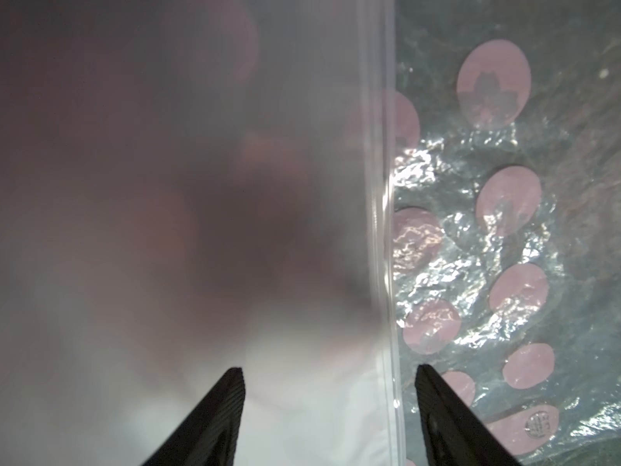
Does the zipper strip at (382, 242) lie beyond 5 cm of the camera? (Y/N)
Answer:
Y
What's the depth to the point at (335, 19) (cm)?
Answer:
7.7
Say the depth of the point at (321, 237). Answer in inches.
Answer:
3.8
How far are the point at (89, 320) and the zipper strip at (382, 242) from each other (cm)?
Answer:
11.3
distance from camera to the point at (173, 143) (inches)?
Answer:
3.4
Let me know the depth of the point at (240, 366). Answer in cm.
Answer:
11.4
